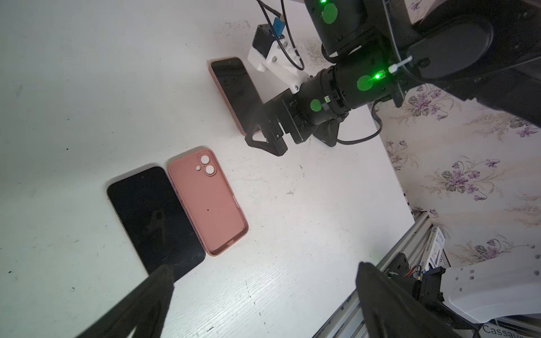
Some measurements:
how far forward along the gripper's axis is the black phone located at <228, 71> relative to the finger tips
[A] 0.19 meters [B] 0.35 meters
B
Tell me the sideways distance I'd have to cover to line up with the black phone located at <228, 71>.
[A] 0.08 meters to the right [B] 0.08 meters to the left
B
